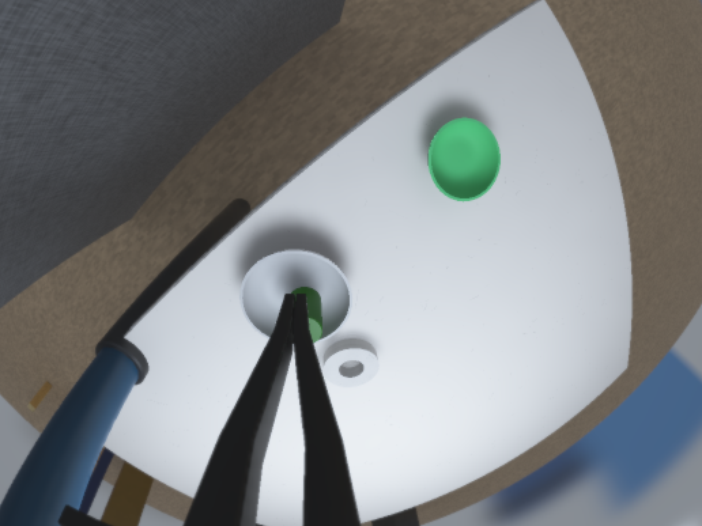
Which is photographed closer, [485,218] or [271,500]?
[485,218]

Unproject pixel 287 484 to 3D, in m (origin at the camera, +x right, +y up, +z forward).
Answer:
(-0.124, -0.502, 0.546)

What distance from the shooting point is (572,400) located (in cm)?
55.7

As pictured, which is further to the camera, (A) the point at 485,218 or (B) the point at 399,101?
(A) the point at 485,218

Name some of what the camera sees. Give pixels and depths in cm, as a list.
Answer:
- bowl (289, 279): 32.0 cm

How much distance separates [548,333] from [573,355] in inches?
5.32

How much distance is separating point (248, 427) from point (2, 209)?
53.4 centimetres

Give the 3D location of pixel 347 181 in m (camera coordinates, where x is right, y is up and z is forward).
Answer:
(-0.003, 0.079, 0.287)

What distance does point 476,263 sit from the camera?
34.6 cm

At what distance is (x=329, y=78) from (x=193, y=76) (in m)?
0.604

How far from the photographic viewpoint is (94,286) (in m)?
1.182

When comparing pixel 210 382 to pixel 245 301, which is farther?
pixel 210 382

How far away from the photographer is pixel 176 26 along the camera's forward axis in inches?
11.38

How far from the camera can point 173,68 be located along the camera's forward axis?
395 millimetres

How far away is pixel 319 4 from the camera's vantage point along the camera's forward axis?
1.926 feet

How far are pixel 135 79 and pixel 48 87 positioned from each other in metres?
0.179

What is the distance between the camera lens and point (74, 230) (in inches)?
22.54

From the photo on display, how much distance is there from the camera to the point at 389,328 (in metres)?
0.370
